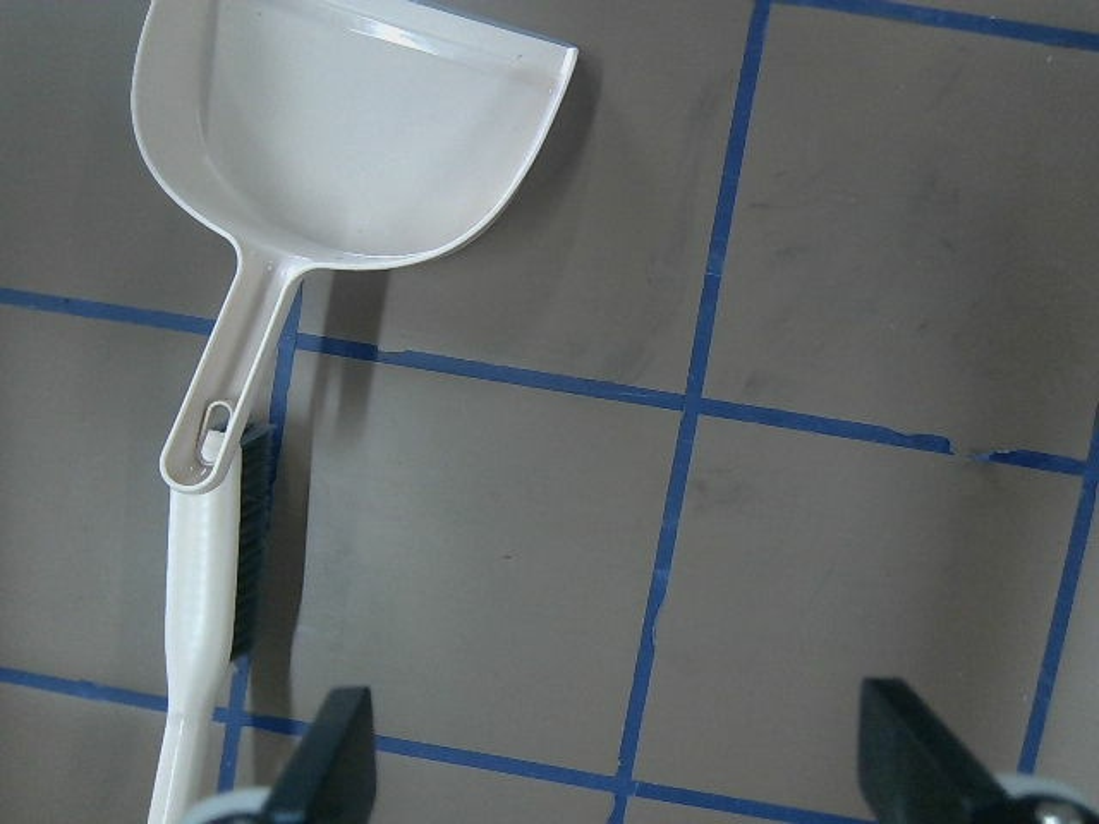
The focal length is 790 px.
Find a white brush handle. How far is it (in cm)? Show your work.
Position in the image: (203, 522)
Edges: (166, 632), (231, 636)
Size in pixels = √((231 - 166)² + (636 - 632)²) = 65 px
Actual size ≈ 3.5 cm
Distance = focal length × actual size / size in pixels = 790 × 3.5 / 65 = 42.5 cm
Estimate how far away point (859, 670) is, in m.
0.477
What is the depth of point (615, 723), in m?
0.485
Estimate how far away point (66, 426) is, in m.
0.485
